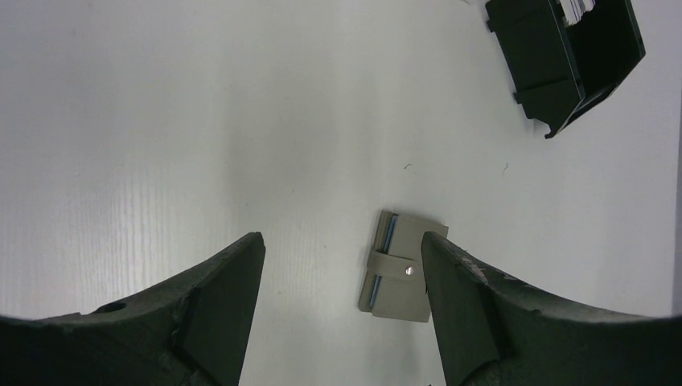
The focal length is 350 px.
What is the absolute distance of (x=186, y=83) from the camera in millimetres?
285

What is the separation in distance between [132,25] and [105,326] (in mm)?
296

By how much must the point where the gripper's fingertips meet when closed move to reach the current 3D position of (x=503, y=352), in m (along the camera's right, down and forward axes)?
(0.034, 0.014, -0.078)

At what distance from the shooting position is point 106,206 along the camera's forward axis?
26.8 cm

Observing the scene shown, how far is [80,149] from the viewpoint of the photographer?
10.22 inches

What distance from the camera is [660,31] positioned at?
0.519 m

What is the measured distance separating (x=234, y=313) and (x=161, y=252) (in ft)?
0.700

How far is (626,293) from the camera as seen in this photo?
0.516m

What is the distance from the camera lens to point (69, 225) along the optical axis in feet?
0.851

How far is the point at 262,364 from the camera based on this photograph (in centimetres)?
31.9

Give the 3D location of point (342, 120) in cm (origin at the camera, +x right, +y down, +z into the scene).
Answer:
(-0.4, -7.2, 33.7)

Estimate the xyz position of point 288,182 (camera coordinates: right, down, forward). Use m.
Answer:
(-0.054, -0.010, 0.321)

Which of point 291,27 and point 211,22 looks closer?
point 211,22

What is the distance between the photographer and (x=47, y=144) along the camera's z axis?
0.252m

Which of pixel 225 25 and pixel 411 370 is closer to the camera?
pixel 225 25

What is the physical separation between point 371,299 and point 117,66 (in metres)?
0.298

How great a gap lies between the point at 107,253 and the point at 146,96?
12.7 centimetres

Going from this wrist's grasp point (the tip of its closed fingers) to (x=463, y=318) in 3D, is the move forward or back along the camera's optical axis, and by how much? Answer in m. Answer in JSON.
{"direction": "back", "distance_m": 0.055}

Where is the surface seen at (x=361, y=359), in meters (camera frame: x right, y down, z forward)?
(0.015, 0.171, 0.357)

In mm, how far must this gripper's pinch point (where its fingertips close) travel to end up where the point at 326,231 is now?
189

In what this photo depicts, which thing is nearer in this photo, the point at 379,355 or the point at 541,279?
the point at 379,355

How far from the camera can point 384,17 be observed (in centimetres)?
34.9

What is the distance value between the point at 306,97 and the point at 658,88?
55.5 cm

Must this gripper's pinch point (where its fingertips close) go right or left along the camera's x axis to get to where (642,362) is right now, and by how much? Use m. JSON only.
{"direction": "right", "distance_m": 0.038}

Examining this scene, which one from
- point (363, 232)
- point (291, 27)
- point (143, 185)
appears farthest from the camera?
point (363, 232)

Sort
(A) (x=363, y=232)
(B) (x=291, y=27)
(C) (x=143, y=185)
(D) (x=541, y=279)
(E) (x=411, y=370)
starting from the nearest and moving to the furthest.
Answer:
(C) (x=143, y=185), (B) (x=291, y=27), (A) (x=363, y=232), (E) (x=411, y=370), (D) (x=541, y=279)

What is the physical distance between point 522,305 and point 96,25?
0.330m
